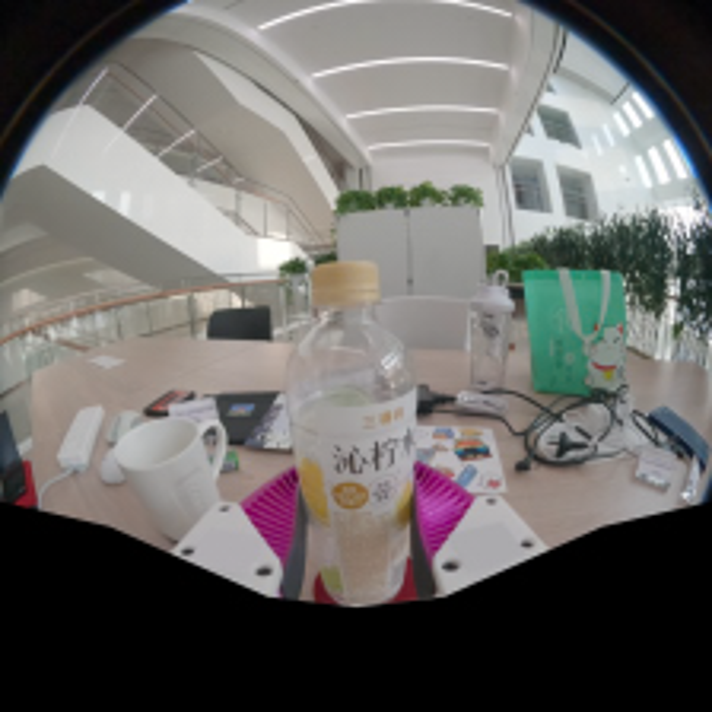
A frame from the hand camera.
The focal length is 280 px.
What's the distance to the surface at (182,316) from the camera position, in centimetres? Looks like 355.3 centimetres.
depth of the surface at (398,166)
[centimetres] 632.5 centimetres or so.
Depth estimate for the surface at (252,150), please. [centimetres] About 415.6 centimetres from the camera.
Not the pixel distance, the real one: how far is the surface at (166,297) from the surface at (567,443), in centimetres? 419.0 centimetres
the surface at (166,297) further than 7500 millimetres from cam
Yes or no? no
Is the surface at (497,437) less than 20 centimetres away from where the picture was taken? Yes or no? no
